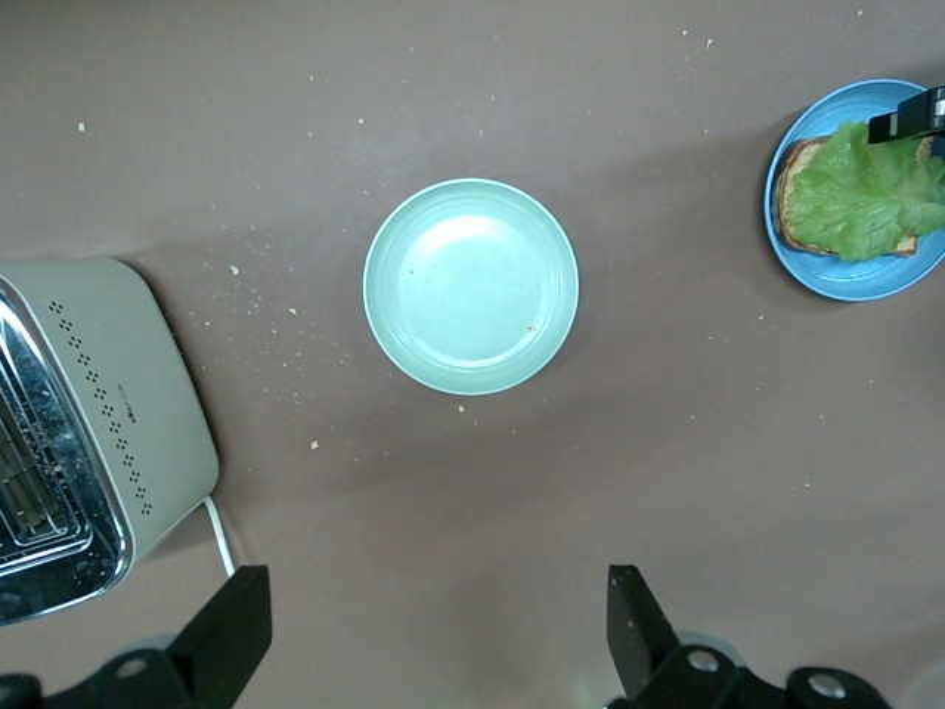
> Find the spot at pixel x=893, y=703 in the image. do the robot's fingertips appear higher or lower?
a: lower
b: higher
b
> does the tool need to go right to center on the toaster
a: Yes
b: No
b
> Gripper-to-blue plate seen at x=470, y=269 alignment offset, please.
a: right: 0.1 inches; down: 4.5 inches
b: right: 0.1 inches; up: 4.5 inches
b
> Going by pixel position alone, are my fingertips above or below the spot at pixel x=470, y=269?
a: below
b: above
a
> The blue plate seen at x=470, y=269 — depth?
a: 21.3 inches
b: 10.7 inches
a
